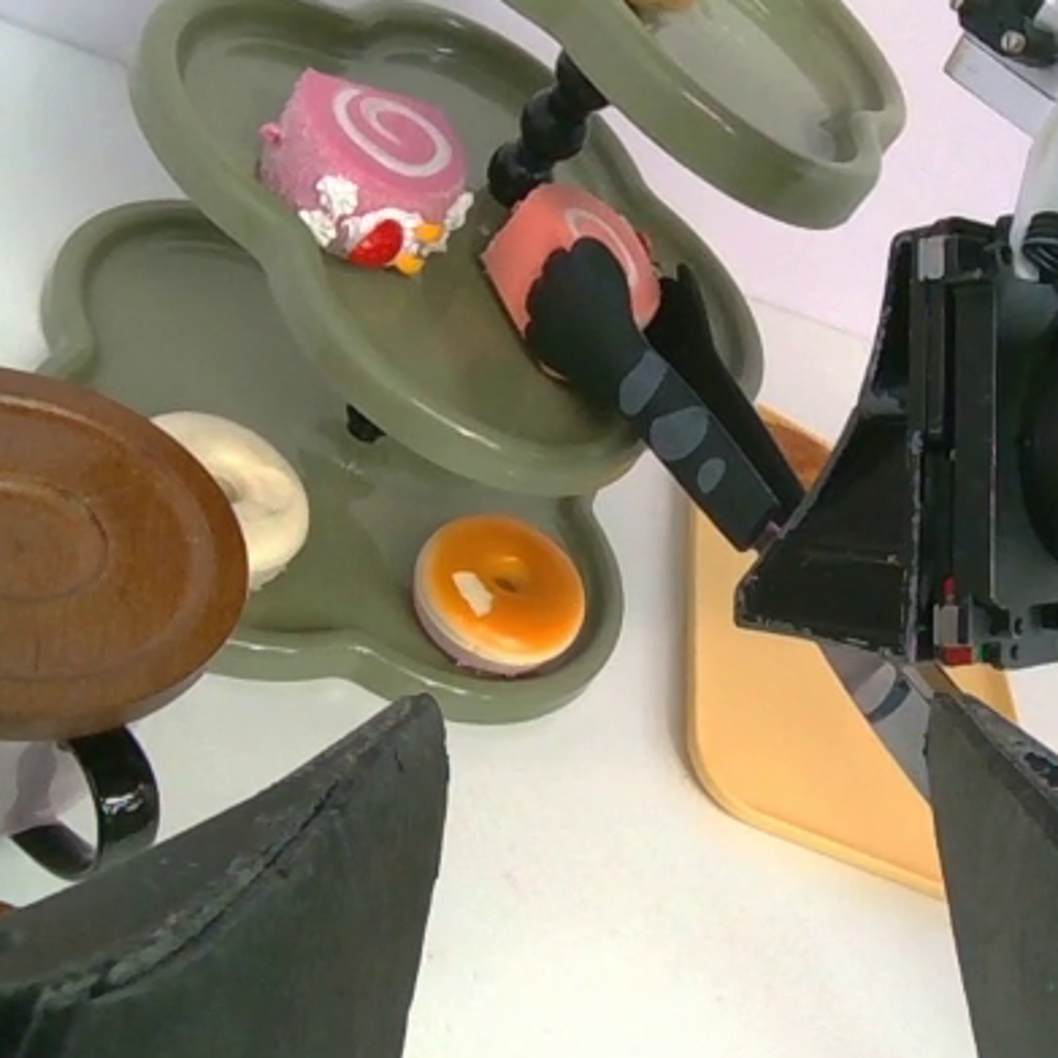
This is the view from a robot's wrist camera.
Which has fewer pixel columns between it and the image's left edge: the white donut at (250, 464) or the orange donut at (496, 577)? the white donut
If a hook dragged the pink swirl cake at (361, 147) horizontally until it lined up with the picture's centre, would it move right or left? right
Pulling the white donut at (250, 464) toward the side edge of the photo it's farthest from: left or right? right
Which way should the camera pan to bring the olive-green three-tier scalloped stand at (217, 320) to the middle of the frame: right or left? left
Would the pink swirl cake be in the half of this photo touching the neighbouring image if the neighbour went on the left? yes
